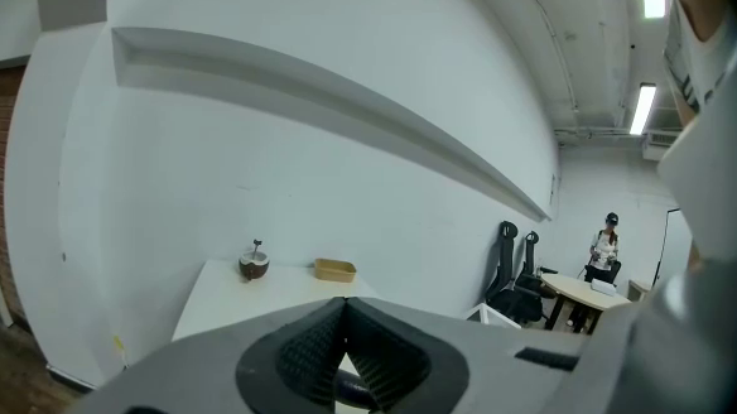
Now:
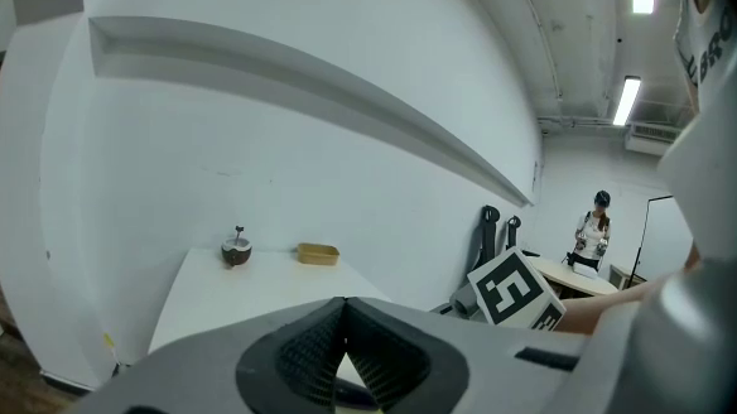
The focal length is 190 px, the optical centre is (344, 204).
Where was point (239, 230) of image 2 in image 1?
[257, 244]
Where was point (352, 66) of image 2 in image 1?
[371, 83]
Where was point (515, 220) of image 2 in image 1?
[533, 235]
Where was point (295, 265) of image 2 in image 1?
[312, 281]
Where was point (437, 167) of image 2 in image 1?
[454, 182]
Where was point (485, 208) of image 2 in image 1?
[503, 224]
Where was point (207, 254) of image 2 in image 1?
[224, 266]
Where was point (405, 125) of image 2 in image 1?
[423, 140]
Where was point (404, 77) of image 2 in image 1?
[422, 93]
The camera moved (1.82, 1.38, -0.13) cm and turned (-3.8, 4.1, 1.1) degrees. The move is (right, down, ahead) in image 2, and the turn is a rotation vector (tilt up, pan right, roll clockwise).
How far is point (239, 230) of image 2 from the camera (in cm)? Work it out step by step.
Match in image 1: (257, 244)
Lens distortion: too large to triangulate
Depth ~ 65.4 cm
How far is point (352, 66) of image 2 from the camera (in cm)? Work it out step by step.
Match in image 1: (371, 83)
Lens distortion: too large to triangulate
Depth ~ 65.4 cm
